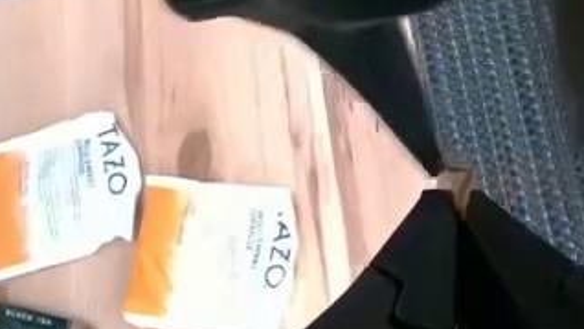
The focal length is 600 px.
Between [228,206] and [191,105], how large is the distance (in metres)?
0.06

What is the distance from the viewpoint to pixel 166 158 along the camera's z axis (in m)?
0.29

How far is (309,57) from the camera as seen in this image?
278mm

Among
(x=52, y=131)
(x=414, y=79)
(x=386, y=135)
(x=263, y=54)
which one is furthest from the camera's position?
(x=52, y=131)

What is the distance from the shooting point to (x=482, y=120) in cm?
24.3

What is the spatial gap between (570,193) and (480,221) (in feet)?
0.53

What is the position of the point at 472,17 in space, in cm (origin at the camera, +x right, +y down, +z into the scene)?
(8.1, -6.6, 25.2)

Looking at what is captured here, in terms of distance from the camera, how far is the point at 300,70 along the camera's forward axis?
278 mm

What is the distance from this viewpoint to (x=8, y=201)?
0.32 m

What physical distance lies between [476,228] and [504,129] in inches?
6.63

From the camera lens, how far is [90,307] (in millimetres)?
293

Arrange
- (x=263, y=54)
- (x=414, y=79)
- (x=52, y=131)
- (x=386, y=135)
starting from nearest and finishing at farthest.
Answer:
1. (x=414, y=79)
2. (x=386, y=135)
3. (x=263, y=54)
4. (x=52, y=131)

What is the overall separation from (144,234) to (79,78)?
0.303 ft

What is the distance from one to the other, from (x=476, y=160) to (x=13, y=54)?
0.816ft

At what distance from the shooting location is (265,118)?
280 millimetres

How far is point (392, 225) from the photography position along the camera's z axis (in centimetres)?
25.0

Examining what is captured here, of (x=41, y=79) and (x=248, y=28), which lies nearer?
(x=248, y=28)

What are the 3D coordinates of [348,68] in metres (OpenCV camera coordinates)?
(0.012, -0.020, 0.123)

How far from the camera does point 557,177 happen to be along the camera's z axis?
228mm

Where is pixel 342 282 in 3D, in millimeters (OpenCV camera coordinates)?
(22, 49, 253)

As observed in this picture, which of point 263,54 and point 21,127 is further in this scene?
point 21,127

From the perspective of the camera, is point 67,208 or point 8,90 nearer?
point 67,208
